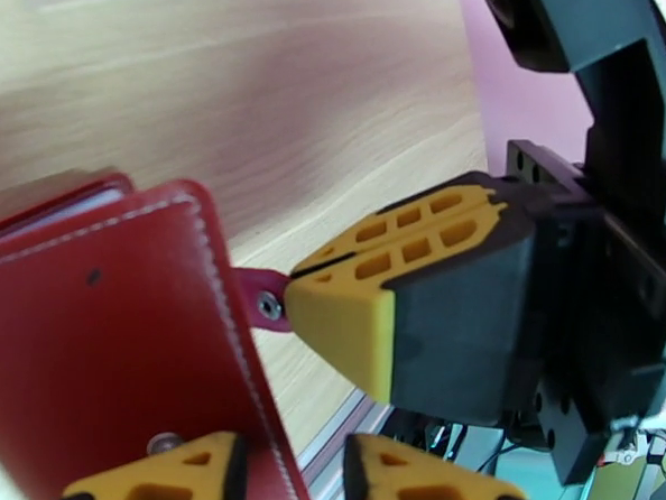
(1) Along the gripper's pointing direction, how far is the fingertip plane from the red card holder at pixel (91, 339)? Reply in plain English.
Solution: For the fingertips to be even with the red card holder at pixel (91, 339), the arm must advance 5 millimeters.
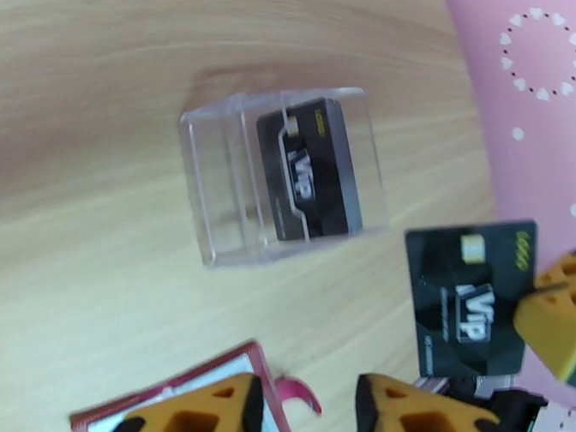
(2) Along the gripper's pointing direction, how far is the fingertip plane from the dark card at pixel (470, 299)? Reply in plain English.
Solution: For the fingertips to be even with the dark card at pixel (470, 299), the arm must advance 44 millimeters.
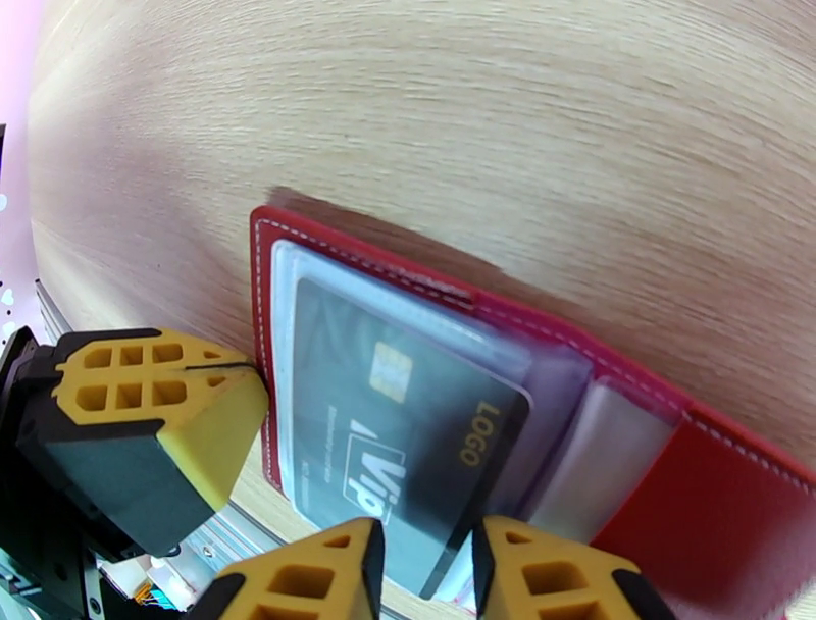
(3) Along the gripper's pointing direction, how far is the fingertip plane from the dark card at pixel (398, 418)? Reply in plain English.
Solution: For the fingertips to be even with the dark card at pixel (398, 418), the arm must advance 11 millimeters.
